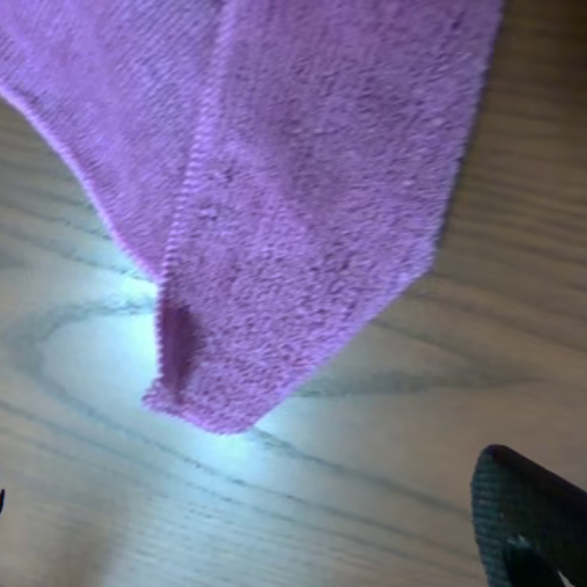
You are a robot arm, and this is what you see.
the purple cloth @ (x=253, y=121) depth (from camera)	15.5 centimeters
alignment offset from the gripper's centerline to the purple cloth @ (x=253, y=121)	0.7 centimeters right, 5.2 centimeters up
